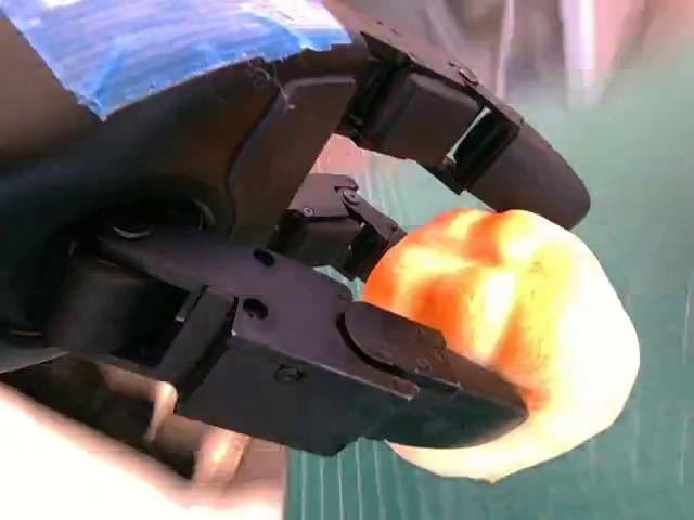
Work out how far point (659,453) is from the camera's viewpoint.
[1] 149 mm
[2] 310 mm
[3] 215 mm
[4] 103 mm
1

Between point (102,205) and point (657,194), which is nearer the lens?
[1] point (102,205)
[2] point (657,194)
1

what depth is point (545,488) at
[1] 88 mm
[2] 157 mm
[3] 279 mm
2

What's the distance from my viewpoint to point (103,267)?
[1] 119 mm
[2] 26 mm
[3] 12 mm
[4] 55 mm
4

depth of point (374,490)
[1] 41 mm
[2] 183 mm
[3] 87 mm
2

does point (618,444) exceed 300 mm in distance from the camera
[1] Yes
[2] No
2

